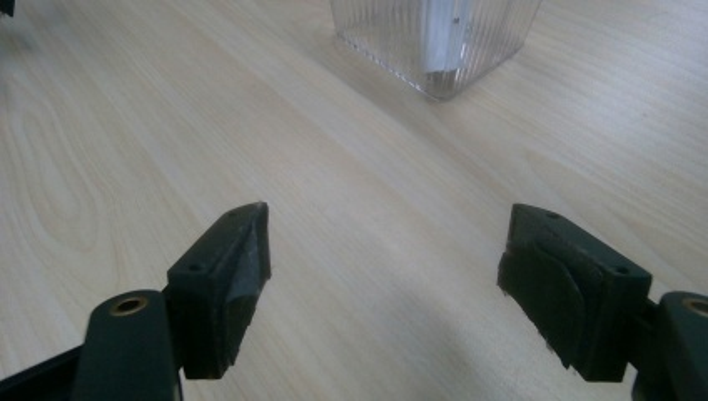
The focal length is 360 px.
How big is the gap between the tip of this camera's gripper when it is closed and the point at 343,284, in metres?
0.06

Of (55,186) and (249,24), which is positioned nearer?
(55,186)

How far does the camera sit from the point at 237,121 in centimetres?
21.4

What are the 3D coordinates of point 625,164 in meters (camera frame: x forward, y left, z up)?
(0.180, -0.136, 0.018)

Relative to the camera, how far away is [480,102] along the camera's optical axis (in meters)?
0.21

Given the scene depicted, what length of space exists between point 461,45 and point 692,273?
0.14m

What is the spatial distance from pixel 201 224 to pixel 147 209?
0.03 m

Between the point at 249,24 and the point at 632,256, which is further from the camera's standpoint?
the point at 249,24

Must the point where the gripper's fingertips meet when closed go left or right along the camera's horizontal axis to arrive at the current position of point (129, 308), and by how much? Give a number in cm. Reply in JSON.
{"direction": "left", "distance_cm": 4.9}

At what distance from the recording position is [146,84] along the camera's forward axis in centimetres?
23.8

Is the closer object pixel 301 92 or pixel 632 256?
pixel 632 256

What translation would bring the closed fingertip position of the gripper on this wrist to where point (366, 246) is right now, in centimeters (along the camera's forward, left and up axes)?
(5.4, 0.3, -1.5)

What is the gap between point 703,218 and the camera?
0.16 meters

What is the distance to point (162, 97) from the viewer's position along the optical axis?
0.23m

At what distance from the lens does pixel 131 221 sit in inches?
7.21

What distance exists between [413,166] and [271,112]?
9.1 cm

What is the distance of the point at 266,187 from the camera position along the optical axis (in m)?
0.19

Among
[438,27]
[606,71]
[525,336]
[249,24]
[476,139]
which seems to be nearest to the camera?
[525,336]

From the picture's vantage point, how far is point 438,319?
0.15m

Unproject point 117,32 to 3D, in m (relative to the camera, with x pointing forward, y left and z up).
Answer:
(0.272, 0.178, 0.127)

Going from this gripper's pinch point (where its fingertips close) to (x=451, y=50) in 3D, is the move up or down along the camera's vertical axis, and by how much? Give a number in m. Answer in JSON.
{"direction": "up", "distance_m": 0.080}

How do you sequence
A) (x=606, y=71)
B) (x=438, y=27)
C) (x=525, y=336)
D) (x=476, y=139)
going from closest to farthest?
(x=525, y=336), (x=438, y=27), (x=476, y=139), (x=606, y=71)

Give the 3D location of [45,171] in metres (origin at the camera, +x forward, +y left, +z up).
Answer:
(0.205, 0.175, 0.016)

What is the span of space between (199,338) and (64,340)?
0.13m

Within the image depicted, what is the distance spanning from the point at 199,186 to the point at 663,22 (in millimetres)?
305

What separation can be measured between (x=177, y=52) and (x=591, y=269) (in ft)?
0.90

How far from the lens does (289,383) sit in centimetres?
14.0
